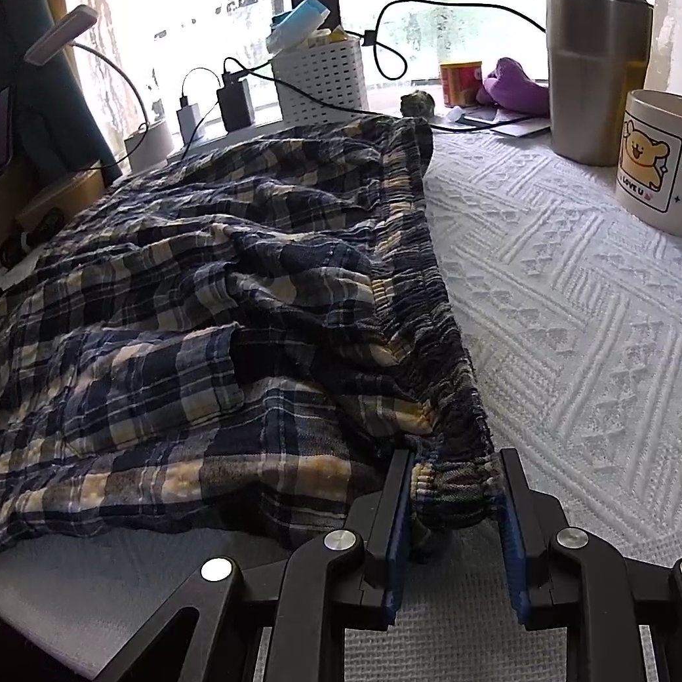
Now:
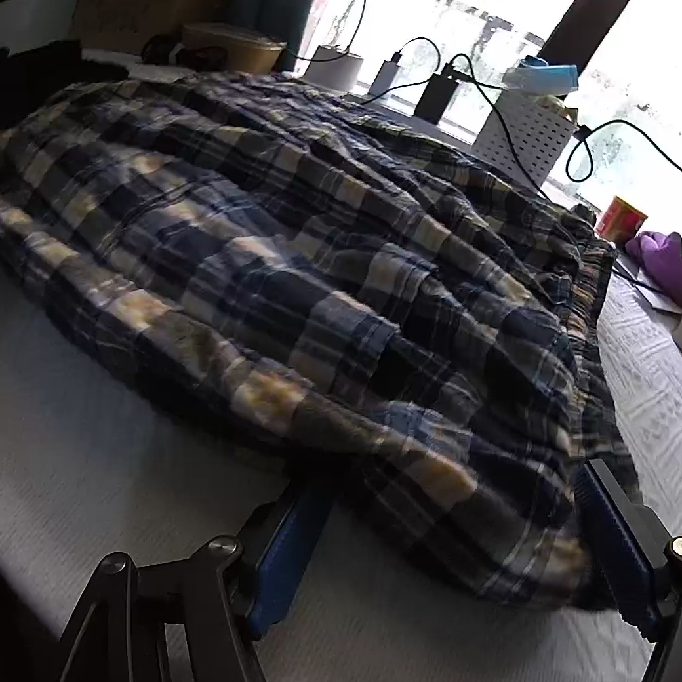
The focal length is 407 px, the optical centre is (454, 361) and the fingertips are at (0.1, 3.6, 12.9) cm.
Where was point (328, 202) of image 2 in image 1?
[158, 272]
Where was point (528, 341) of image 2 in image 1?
[307, 269]
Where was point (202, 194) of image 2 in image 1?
[85, 359]
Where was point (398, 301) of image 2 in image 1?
[233, 310]
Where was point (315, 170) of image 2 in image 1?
[135, 260]
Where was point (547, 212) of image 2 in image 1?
[338, 137]
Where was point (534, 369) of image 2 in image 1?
[327, 292]
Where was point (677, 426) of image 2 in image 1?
[574, 235]
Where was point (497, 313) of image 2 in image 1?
[275, 263]
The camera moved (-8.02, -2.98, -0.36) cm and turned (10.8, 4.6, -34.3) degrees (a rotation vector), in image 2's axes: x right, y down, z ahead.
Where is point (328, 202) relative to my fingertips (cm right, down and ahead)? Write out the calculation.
Match in image 1: (158, 272)
Lens distortion: too large to triangulate
Depth ≈ 19.3 cm
Right of the camera ≈ -6.6 cm
Down from the camera ≈ -8.3 cm
From the fingertips = (right, down, depth) − fingertips = (-6.6, -8.3, 19.3) − (0.1, 3.6, 12.9) = (-6.7, -11.9, 6.4) cm
If I closed now, would that point be between the fingertips? no
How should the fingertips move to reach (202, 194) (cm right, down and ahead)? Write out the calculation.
Match in image 1: (85, 359)
Lens distortion: too large to triangulate
Depth ≈ 15.0 cm
Right of the camera ≈ -11.7 cm
Down from the camera ≈ -7.7 cm
From the fingertips = (right, down, depth) − fingertips = (-11.7, -7.7, 15.0) − (0.1, 3.6, 12.9) = (-11.8, -11.3, 2.1) cm
If I closed now, would that point be between the fingertips? no
